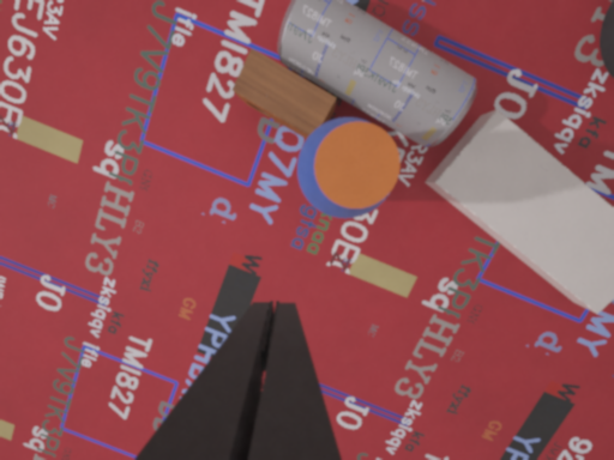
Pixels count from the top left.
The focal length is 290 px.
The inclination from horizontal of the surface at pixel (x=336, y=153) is 0 degrees.
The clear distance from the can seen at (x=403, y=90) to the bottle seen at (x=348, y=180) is 2.3 centimeters.
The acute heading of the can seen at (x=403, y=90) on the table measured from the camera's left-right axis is 29 degrees.
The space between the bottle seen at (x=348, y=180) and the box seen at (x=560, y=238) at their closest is 5.0 centimeters.
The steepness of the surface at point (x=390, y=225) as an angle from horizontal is 0 degrees.
